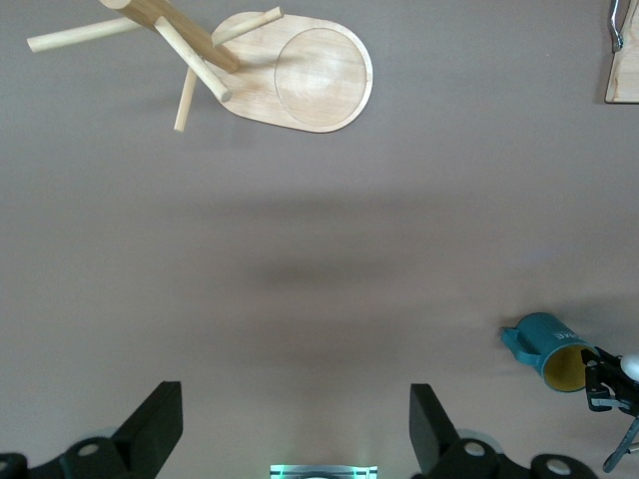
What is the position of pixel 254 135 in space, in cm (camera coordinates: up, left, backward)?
(14.8, 9.3, -52.5)

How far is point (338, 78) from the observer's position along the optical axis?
0.494m

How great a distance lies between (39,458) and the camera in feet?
2.289

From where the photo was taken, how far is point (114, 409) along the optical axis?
665 mm

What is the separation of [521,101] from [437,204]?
0.171 metres

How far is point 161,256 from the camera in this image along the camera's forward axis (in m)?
0.578

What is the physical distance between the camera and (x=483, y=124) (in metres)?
0.518

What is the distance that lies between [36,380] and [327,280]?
1.717ft

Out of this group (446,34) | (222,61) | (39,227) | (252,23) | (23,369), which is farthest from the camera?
(23,369)

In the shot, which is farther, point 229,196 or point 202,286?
point 202,286

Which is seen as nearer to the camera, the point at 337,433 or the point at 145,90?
the point at 145,90

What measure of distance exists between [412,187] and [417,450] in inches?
17.52

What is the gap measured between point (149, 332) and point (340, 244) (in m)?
0.339

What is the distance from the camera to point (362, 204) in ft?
1.810

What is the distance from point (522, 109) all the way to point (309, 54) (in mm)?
291

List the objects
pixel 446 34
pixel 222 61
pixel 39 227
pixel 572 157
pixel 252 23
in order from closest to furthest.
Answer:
pixel 252 23 → pixel 222 61 → pixel 446 34 → pixel 572 157 → pixel 39 227

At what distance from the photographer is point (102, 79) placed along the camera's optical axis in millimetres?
503

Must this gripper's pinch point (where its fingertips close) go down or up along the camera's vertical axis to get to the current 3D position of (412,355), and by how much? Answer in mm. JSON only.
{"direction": "down", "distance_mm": 119}

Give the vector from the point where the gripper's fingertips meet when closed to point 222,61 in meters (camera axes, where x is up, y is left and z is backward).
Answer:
(0.267, 0.102, -0.267)

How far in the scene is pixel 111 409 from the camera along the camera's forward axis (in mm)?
665

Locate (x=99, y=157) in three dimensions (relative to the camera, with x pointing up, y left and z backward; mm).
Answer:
(121, 310, -534)

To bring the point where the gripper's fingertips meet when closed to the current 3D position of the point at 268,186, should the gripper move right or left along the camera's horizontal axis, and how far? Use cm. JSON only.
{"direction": "left", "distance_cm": 6.6}

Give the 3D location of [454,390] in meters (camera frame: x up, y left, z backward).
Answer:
(-0.247, -0.222, -0.647)

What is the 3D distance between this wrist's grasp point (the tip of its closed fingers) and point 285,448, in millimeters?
608

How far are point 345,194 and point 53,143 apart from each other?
41.0 centimetres

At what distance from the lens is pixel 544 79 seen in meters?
0.499
